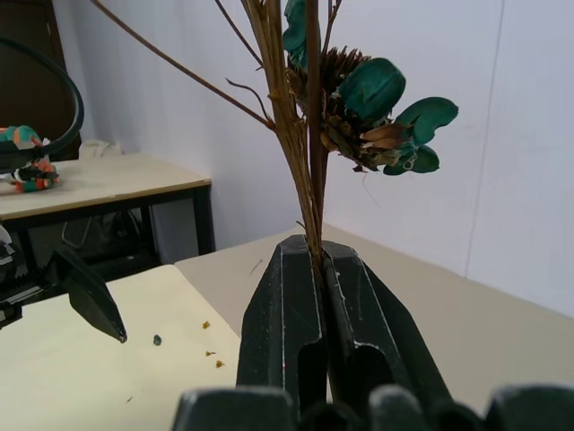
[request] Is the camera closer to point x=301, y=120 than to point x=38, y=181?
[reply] Yes
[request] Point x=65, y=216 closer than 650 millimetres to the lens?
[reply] No
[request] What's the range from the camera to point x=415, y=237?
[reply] 654 millimetres
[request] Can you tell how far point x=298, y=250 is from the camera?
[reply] 82 millimetres
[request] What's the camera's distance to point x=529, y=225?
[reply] 495 millimetres
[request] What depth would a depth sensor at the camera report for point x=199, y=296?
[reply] 561 millimetres
